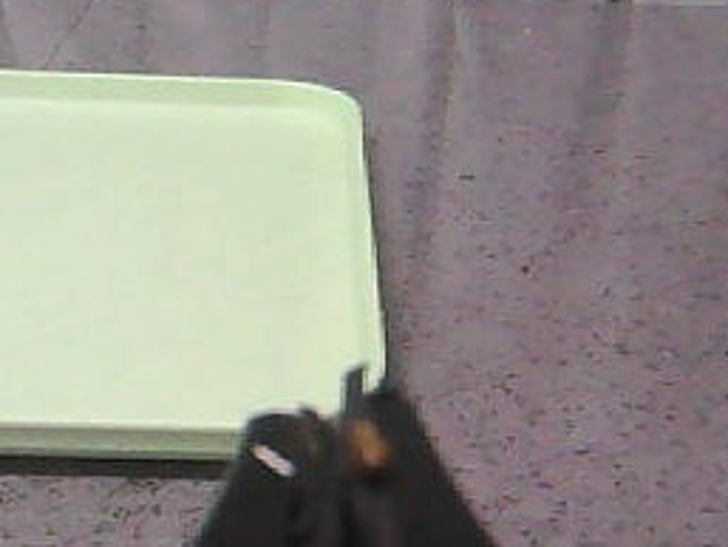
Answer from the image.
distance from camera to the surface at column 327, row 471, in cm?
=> The surface at column 327, row 471 sits about 10.1 centimeters away.
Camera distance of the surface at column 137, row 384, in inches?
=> Roughly 13.8 inches.
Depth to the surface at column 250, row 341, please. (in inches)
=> Close to 14.7 inches.
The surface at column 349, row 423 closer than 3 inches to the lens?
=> no
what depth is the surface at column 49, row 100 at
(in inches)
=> That's 21.4 inches.
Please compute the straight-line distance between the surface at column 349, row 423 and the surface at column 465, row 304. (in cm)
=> Roughly 29.6 centimeters.
